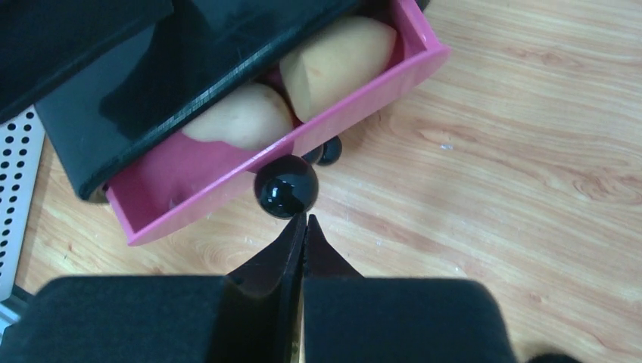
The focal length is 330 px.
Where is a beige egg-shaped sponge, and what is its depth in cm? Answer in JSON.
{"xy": [341, 58], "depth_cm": 12.4}
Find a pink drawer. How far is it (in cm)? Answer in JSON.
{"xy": [190, 174], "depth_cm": 17.6}
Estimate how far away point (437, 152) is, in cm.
27.7
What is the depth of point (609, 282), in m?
0.250
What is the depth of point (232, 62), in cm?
12.0
